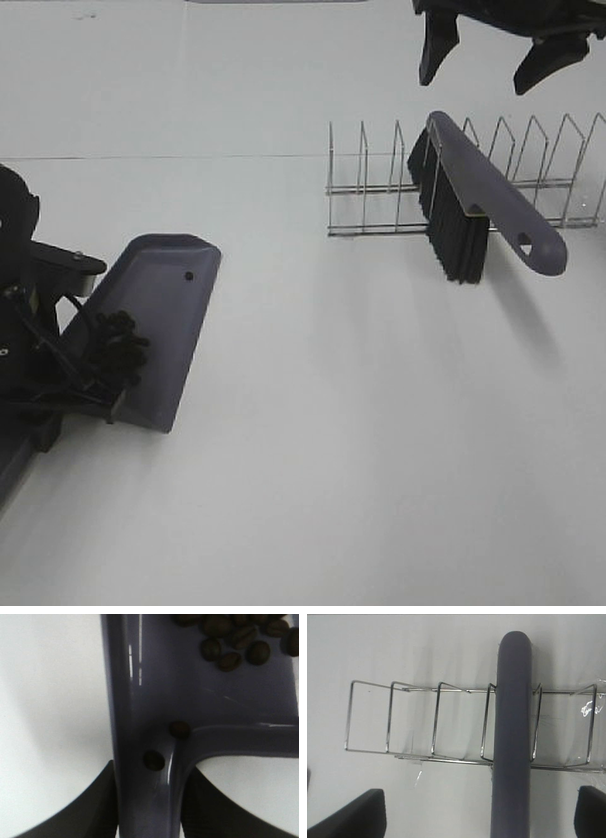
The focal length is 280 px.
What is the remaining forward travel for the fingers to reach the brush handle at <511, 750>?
About 4 inches
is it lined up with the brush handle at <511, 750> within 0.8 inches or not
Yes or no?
No
